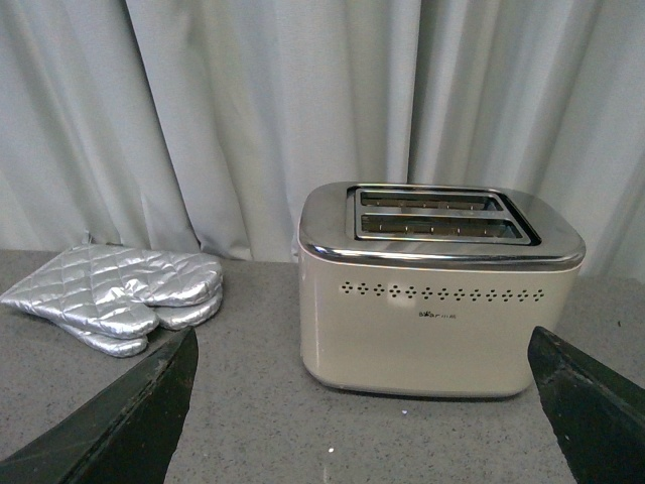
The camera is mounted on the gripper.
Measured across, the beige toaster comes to 23 cm.
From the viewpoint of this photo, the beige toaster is 33 cm away.
